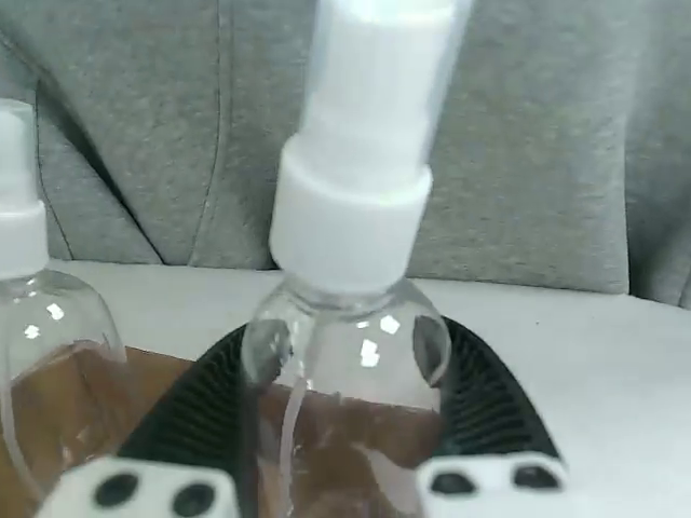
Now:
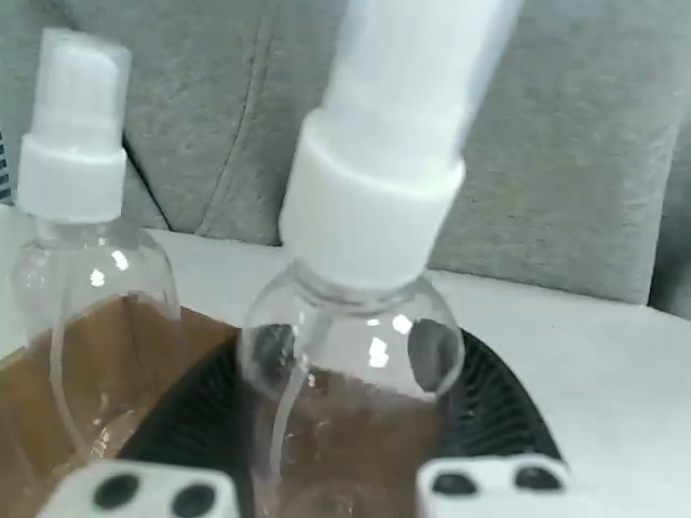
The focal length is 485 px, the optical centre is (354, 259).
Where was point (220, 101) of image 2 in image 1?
[195, 136]
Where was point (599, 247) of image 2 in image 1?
[572, 241]
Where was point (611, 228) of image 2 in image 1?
[581, 221]
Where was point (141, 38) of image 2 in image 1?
[115, 83]
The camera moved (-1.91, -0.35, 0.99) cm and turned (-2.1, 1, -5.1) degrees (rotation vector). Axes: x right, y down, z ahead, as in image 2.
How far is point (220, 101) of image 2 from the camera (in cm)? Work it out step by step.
Same point in image 1: (195, 136)
Lens distortion: small
With the camera's turn undone = (195, 136) rotated by (2.1, -1, 5.1) degrees = (196, 102)
Disparity in x = 196 - 220 = -24 px
Pixels from centre = 196 - 354 = -158 px
Depth = (focal length * move right - pixels from centre * move ahead) / disparity = (485 * (-1.91) - (-158) * 0.99) / (-24) = (-926.35 - (-156.42)) / (-24) = -769.93 / (-24) = 32.1 cm
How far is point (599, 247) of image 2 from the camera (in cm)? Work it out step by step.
Same point in image 1: (572, 241)
Lens distortion: small
With the camera's turn undone = (572, 241) rotated by (2.1, -1, 5.1) degrees = (564, 242)
Disparity in x = 564 - 599 = -35 px
Pixels from centre = 564 - 354 = 210 px
Depth = (focal length * move right - pixels from centre * move ahead) / disparity = (485 * (-1.91) - 210 * 0.99) / (-35) = (-926.35 - 207.9) / (-35) = -1134.25 / (-35) = 32.4 cm
